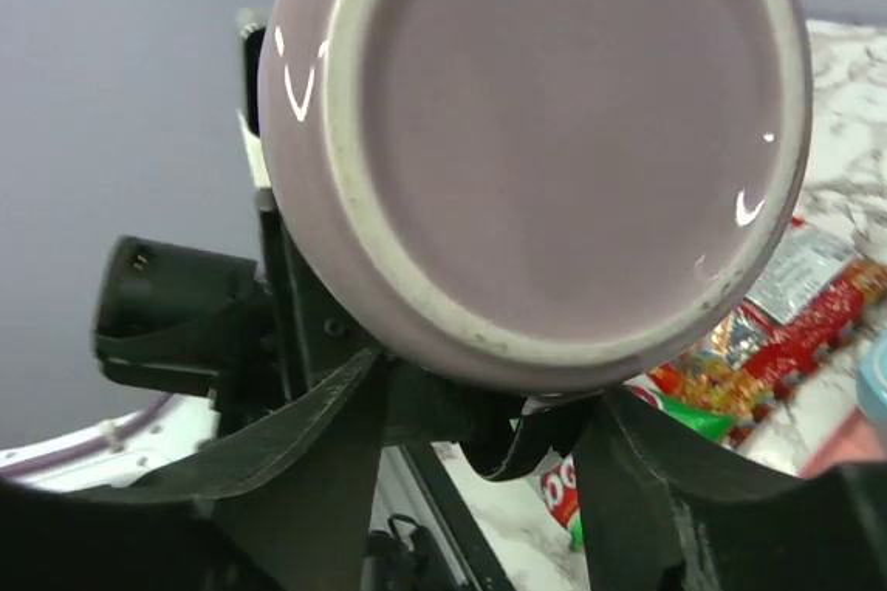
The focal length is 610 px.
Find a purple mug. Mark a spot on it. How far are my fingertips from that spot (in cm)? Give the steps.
Where the fingertips would meet: pixel (474, 363), depth ≈ 14.9 cm
Purple mug: pixel (537, 113), depth ≈ 9.6 cm
Ahead = object depth - fingertip depth = 9.6 - 14.9 = -5.3 cm
Right of the fingertips ≈ 1.2 cm
Down from the fingertips ≈ -4.7 cm
Distance = √(ahead² + right² + down²) = √((-5.3)² + 1.2² + (-4.7)²) = 7.2 cm
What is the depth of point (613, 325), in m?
0.10
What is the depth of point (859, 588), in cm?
3.3
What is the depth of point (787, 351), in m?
0.51
